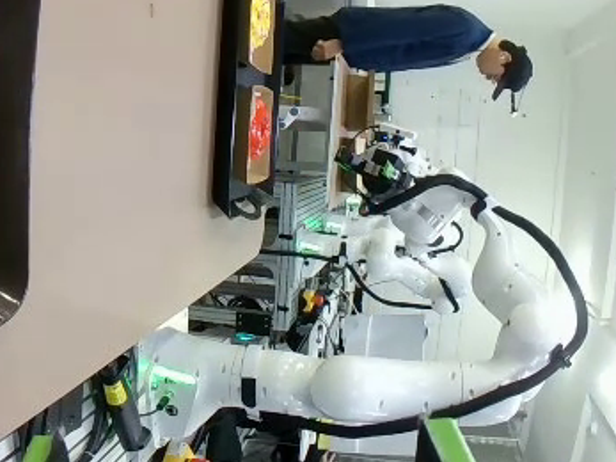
hey which is further back, point (286, 406) or point (110, 47)
=> point (286, 406)
Depth to point (134, 6), please. I need it in cm. No need to be exact. Leave out the unit.
=> 59
Judging by depth only, is point (84, 262) nearer to the viewer than point (606, 414)?
=> yes
So how far away from us is point (89, 238) in this picture, in cm? No need to be exact. Leave out the unit.
=> 55
What's the depth of point (327, 304) in this frame, in cm? No need to be exact. Leave out the unit.
=> 318
How far would I have to move to get from point (110, 47) to point (134, 6) in a straight line, in cm? No need to be exact. Leave out the unit.
=> 6
